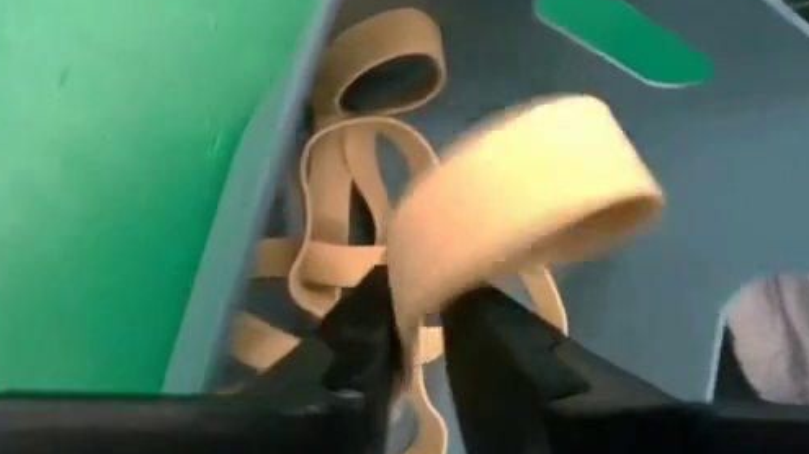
Q: What's the forward offset of the grey basket near (752,139) from the fingertips along the tool axis?
A: 6.3cm
Q: distance left right from fingers to the grey basket near (752,139)?
A: right: 11.4cm
Q: Up or down, and how much, to bring the fingers in line with the grey basket near (752,139) in the wrist camera picture?
A: up: 1.6cm
